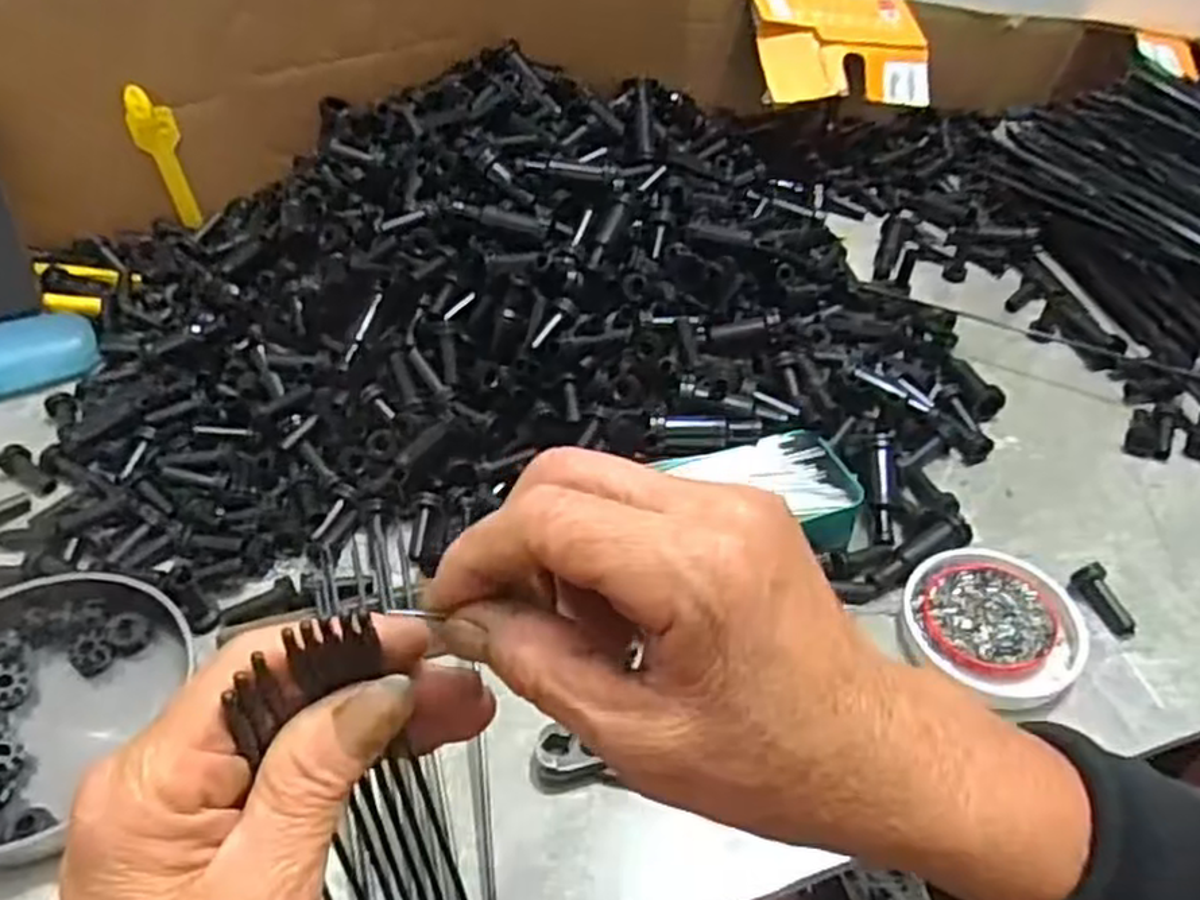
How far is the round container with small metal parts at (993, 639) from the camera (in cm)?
47.6
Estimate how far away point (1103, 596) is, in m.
0.480
